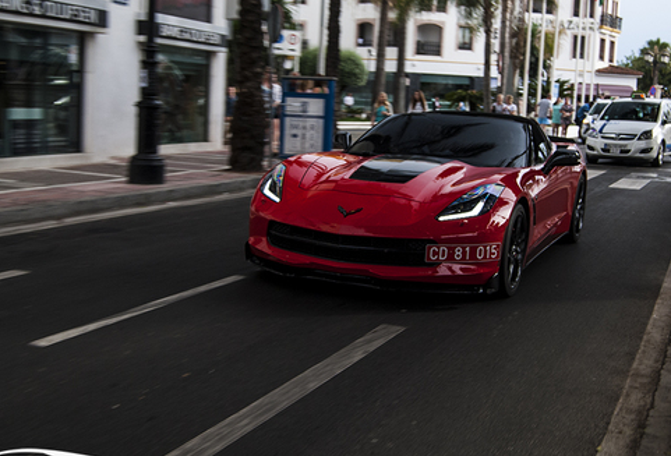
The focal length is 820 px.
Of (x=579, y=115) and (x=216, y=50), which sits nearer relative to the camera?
(x=216, y=50)

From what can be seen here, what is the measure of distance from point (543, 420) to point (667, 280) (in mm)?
3856

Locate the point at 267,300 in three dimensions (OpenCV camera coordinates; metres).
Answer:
(-0.48, 0.51, 5.82)

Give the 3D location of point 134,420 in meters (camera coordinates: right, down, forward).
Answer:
(-0.87, 0.84, 3.64)

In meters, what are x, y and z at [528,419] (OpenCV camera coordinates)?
(0.90, 0.89, 3.84)

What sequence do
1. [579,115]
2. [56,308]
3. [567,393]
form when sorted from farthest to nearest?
[579,115] > [56,308] > [567,393]

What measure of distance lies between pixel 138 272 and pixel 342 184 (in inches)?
75.4

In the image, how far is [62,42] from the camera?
49.0 feet

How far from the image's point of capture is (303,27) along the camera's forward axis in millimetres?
59874

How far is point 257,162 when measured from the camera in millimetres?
15036

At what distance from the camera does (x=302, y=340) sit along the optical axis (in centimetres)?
490

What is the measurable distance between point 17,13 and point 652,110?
53.6ft

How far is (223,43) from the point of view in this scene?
19.7 metres

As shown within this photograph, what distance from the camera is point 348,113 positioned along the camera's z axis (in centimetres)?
5205

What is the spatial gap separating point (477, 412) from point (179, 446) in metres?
1.41

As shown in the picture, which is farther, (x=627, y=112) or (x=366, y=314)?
(x=627, y=112)

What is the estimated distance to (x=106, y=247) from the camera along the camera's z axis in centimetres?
778

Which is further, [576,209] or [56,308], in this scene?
[576,209]

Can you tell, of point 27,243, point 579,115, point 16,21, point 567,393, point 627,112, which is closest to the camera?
point 567,393

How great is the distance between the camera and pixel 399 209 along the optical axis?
5.59m

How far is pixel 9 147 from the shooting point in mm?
13881

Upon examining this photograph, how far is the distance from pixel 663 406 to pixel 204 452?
2.25m

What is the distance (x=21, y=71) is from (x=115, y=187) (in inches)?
150
